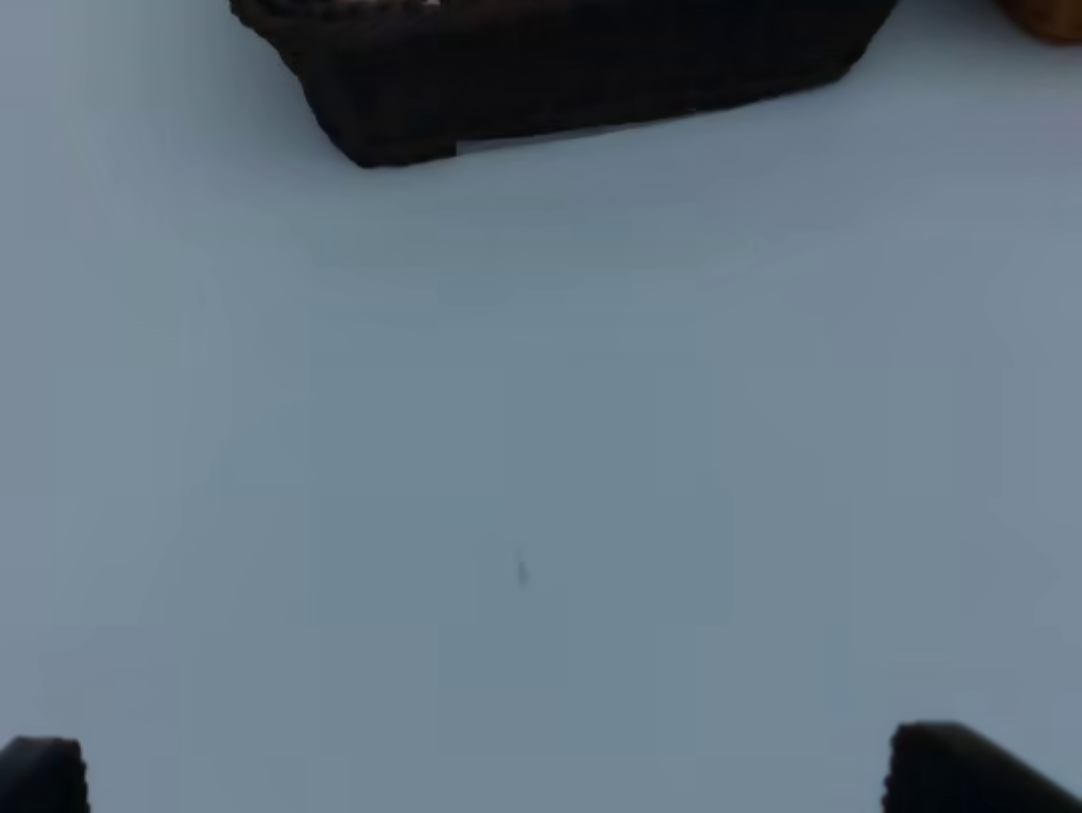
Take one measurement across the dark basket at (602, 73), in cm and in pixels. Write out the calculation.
True size ~ 24.1 cm
Opposite edges: (294, 75), (843, 75)
Size in the image = 843 - 294 = 549 px
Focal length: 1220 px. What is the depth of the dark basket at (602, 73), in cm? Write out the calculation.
Distance from the camera = focal length * true size / size in the image = 1220 * 24.1 / 549 = 53.6 cm
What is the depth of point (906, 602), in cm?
43.4
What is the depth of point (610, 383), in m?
0.485
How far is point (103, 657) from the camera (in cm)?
43.7
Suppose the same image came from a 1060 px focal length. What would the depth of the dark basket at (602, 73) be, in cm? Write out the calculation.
Distance from the camera = focal length * true size / size in the image = 1060 * 24.1 / 549 = 46.5 cm
